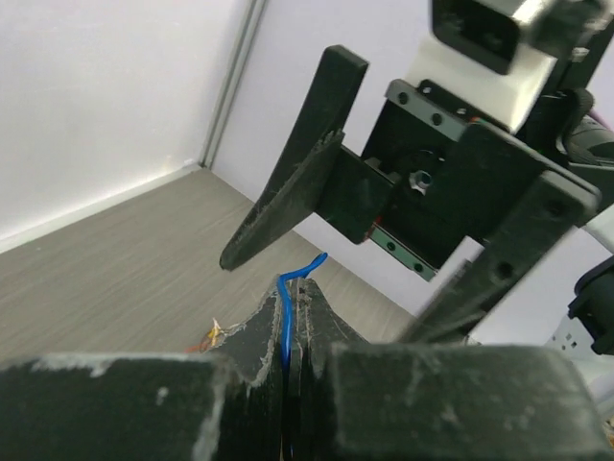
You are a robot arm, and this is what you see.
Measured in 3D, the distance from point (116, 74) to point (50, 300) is 14.1 inches.
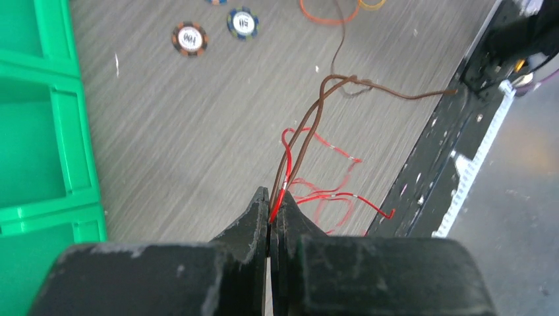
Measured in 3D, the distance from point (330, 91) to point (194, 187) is 8.5 inches.
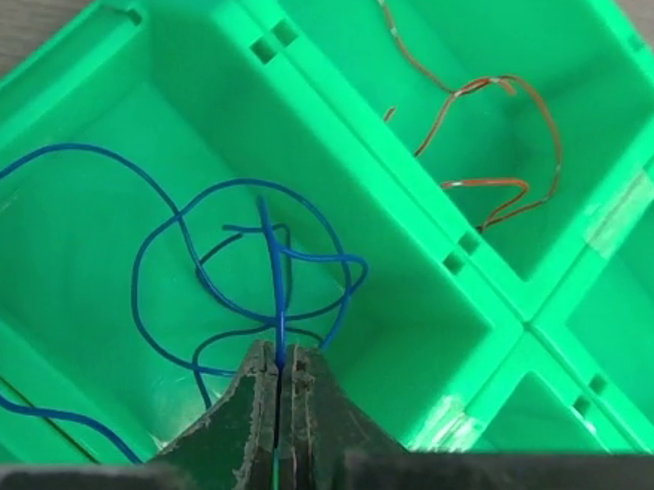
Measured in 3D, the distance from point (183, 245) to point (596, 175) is 6.3 inches.
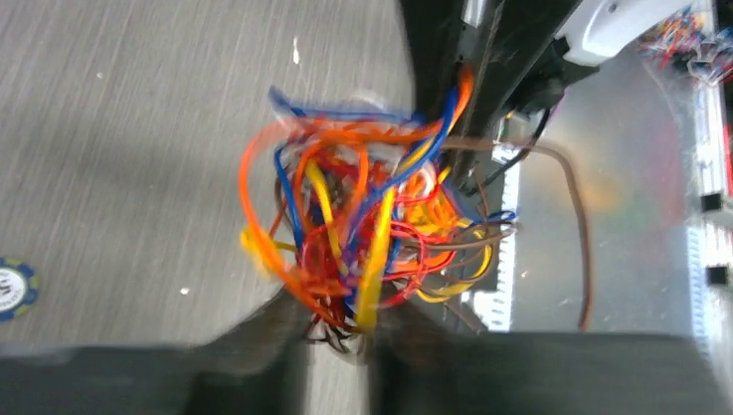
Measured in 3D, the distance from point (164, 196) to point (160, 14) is 6.0 inches.
